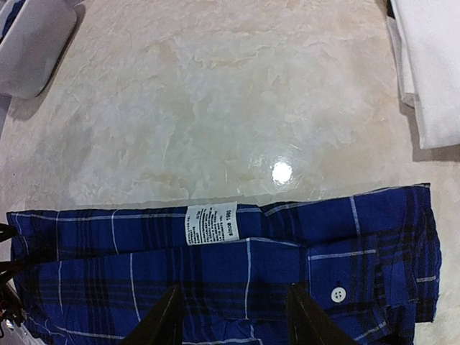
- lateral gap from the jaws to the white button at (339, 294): right: 84 mm
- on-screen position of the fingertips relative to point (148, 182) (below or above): below
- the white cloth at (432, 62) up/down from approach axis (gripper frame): up: 108 mm
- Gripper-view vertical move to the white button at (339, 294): down
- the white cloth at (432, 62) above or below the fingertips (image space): above
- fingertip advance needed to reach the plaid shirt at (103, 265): 111 mm
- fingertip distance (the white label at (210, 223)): 121 mm
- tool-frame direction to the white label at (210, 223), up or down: down
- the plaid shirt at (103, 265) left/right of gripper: left
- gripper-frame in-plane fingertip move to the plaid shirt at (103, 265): left: 146 mm, down: 110 mm
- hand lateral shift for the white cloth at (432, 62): right: 155 mm
